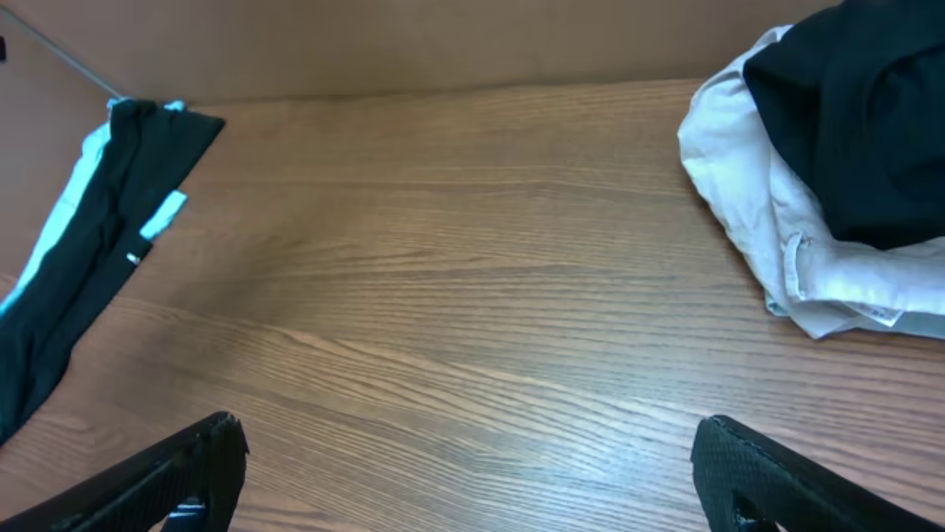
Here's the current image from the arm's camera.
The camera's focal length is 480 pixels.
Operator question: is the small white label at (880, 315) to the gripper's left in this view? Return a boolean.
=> false
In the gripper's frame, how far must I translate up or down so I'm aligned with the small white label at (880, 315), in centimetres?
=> down 10.4 centimeters
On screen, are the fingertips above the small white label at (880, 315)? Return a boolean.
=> false
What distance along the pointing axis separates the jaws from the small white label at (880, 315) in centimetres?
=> 22.6 centimeters
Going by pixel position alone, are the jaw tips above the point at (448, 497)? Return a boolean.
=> true
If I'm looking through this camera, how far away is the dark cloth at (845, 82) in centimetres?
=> 31.1 centimeters
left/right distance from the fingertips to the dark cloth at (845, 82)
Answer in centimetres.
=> right 24.6 centimeters
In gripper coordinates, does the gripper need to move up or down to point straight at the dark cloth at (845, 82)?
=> up
